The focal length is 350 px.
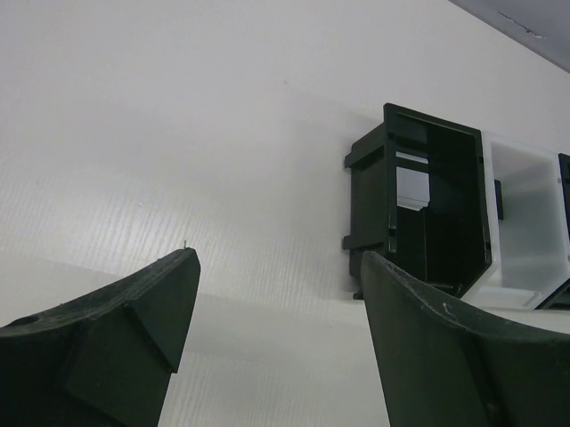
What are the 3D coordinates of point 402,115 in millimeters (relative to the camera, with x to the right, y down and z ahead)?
(105, -94, 322)

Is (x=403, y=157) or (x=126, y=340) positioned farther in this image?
(x=403, y=157)

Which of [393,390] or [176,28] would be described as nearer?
[393,390]

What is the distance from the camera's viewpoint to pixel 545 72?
1.831 ft

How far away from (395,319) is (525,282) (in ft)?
1.309

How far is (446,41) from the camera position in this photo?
485 millimetres

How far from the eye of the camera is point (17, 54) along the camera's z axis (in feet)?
0.940

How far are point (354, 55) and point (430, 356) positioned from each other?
16.29 inches

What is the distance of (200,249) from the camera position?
30.9 cm

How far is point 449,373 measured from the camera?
2.55 inches

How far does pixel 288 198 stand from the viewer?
34.9 cm

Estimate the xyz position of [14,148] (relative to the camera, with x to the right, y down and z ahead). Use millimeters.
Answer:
(-217, -54, 272)

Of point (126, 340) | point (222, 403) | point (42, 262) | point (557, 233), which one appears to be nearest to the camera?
point (126, 340)

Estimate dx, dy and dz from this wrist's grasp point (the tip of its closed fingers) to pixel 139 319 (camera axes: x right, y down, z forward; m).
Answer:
(-0.035, 0.011, -0.057)

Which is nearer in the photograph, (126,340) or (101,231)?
(126,340)

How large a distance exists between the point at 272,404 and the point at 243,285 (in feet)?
0.351

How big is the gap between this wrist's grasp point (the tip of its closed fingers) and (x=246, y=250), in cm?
17.8

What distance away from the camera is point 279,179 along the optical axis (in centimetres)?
35.0

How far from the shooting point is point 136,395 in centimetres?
9.2

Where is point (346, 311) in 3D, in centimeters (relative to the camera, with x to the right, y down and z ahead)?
(5.7, 9.5, 34.8)

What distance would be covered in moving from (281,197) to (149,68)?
0.173 meters

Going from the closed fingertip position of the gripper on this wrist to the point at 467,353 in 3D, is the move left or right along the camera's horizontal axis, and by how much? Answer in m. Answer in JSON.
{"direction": "right", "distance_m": 0.035}

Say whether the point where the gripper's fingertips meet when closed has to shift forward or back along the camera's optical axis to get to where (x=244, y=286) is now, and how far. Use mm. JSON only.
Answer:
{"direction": "forward", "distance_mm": 167}

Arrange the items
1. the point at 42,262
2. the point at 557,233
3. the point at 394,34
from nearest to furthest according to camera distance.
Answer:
the point at 42,262
the point at 557,233
the point at 394,34

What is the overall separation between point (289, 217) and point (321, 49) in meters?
0.207

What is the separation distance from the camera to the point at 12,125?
275 millimetres

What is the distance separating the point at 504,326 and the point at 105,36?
0.374 metres
